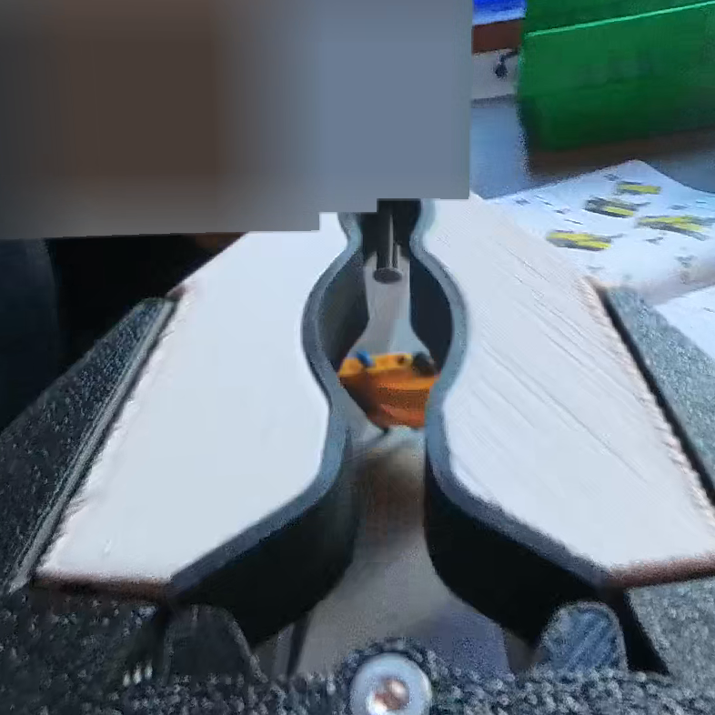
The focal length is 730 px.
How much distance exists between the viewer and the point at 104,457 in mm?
78

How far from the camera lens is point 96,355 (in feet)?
0.294

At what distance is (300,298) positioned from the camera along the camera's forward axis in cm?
9.6

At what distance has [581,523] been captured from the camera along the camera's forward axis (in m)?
0.071

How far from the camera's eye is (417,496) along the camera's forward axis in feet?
1.031

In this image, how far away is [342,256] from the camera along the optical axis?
10.3 centimetres

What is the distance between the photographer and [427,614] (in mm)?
269

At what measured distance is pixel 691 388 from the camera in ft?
0.271
